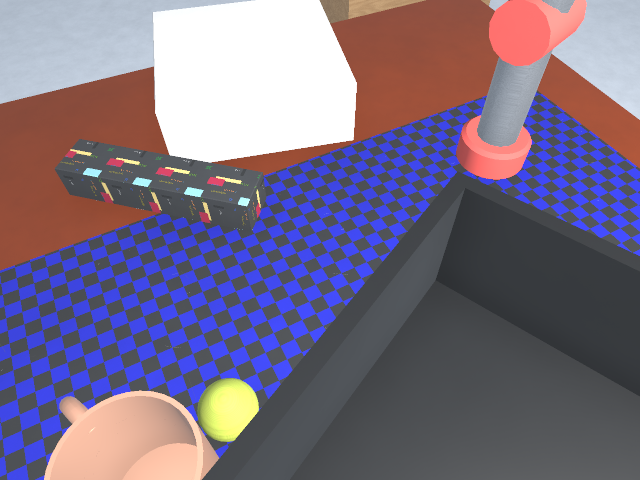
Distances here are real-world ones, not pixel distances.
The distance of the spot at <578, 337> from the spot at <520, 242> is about 93 millimeters.
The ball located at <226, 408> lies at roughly 329 millimeters from the camera.
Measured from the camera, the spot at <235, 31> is 557 millimeters away.
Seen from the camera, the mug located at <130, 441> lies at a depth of 321 millimeters.
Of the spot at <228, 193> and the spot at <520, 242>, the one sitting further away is the spot at <228, 193>.
